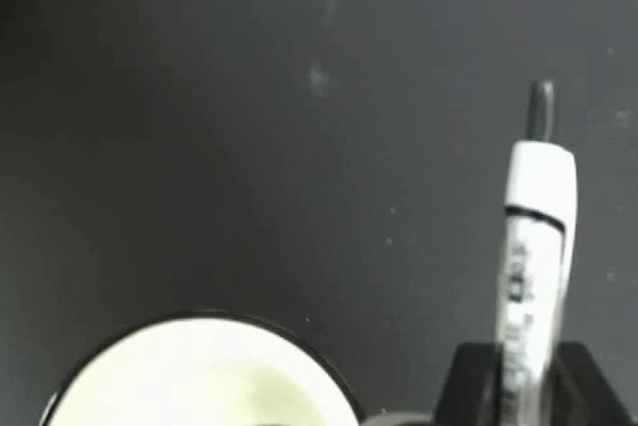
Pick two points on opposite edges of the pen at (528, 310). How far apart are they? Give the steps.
Real size: about 1.2 cm
Endpoints: (498, 308), (563, 314)
Size in pixels = sqrt((563 - 498)^2 + (314 - 308)^2) = 65 px
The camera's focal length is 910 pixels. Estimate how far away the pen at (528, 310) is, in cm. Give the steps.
Depth = focal length * real size / size in pixels = 910 * 1.2 / 65 = 16.8 cm
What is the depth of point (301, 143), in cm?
36.2
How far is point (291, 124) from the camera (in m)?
0.363
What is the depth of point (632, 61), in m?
0.387
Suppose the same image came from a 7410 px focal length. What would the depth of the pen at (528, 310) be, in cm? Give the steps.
Depth = focal length * real size / size in pixels = 7410 * 1.2 / 65 = 136.8 cm
